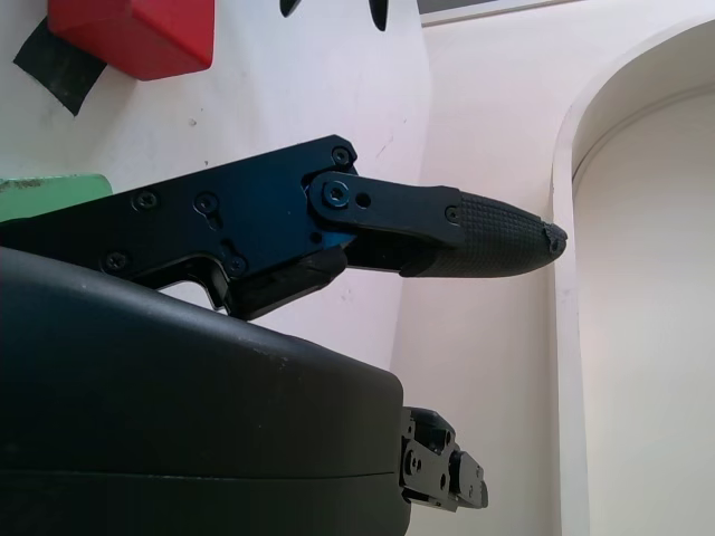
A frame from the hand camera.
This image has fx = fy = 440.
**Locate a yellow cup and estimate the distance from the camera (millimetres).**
I'd need a view that shows the yellow cup, and this one doesn't.

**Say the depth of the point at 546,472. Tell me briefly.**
600 millimeters.

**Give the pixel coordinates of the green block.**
50,191

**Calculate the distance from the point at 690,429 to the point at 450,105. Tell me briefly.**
That's roughly 710 millimeters.

